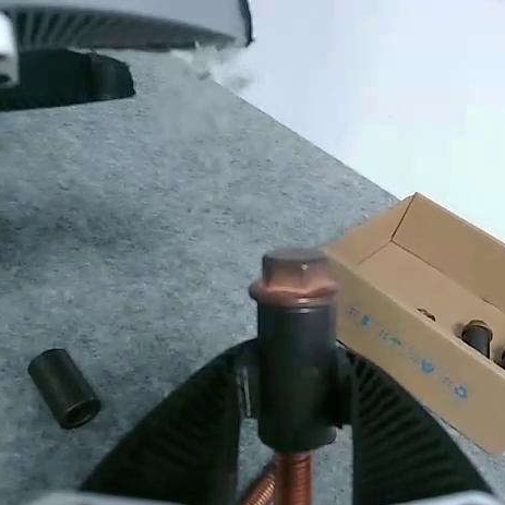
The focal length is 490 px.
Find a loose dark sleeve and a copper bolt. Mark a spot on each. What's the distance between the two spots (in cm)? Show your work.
Loose dark sleeve: pixel (62, 388), depth ≈ 21.1 cm
Copper bolt: pixel (297, 276), depth ≈ 11.0 cm
Difference in the image plane ≈ 11.7 cm
Depth difference = 21.1 - 11.0 = 10.1 cm
Total distance = √(difference in the image plane² + depth difference²) = √(11.7² + 10.1²) = 15.5 cm
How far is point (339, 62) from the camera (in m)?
0.506
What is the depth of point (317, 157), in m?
0.526
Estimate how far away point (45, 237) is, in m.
0.299
